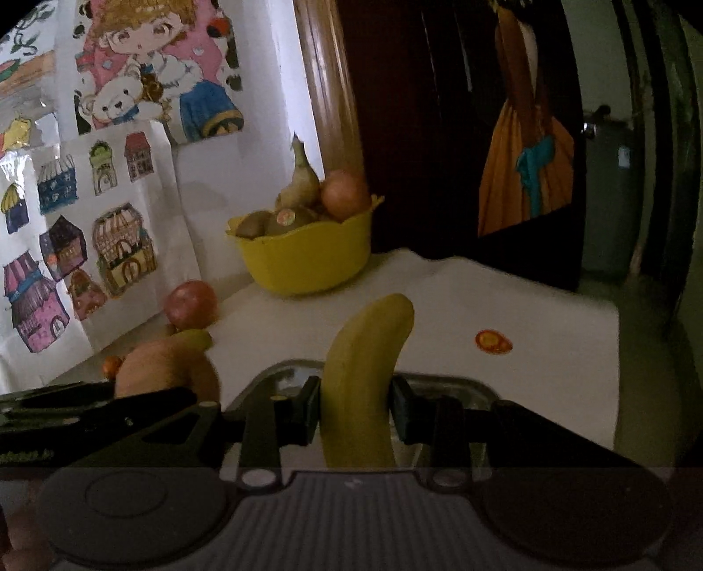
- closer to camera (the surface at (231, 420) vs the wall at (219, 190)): the surface at (231, 420)
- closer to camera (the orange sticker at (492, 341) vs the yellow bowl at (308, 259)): the orange sticker
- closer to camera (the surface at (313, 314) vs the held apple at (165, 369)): the held apple at (165, 369)
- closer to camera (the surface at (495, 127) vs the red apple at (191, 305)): the red apple at (191, 305)
